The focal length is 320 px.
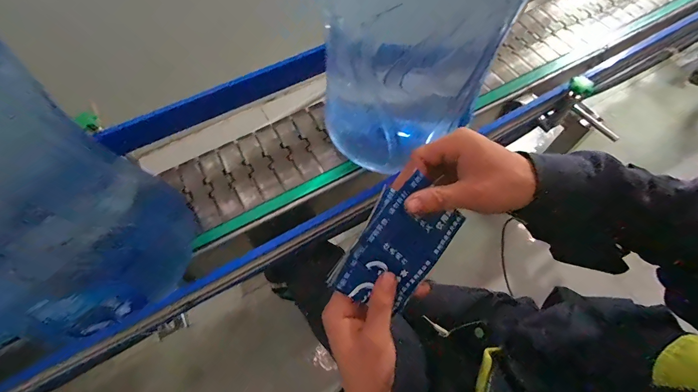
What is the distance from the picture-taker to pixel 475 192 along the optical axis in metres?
0.274

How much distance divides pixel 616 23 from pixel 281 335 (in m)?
1.370

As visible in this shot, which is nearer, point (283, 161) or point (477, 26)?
point (477, 26)

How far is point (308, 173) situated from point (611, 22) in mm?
827

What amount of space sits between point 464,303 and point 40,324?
58.1 cm

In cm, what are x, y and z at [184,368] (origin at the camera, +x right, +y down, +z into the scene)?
(-50.0, 52.5, 96.6)

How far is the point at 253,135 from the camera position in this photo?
2.046ft

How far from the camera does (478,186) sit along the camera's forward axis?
0.273m

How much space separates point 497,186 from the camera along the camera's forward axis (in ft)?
0.888

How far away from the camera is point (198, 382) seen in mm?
977

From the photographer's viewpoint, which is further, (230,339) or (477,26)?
(230,339)

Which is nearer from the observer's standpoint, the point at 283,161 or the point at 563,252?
the point at 563,252

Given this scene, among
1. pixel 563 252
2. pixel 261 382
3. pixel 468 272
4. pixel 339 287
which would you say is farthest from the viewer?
pixel 468 272

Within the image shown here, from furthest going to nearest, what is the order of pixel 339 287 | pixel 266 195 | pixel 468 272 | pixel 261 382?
pixel 468 272 → pixel 261 382 → pixel 266 195 → pixel 339 287

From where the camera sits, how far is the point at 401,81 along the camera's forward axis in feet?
1.503

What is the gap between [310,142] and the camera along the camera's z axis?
2.019ft

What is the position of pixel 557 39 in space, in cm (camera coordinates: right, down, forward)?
(49.2, -36.9, 74.8)

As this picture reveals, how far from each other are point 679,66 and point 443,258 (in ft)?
5.411

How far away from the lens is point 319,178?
57.6 cm

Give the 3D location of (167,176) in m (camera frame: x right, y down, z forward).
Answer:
(-0.341, -0.037, 0.593)

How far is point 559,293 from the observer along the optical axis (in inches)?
20.08

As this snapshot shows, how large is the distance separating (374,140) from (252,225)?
0.254 meters

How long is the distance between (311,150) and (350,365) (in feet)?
1.348
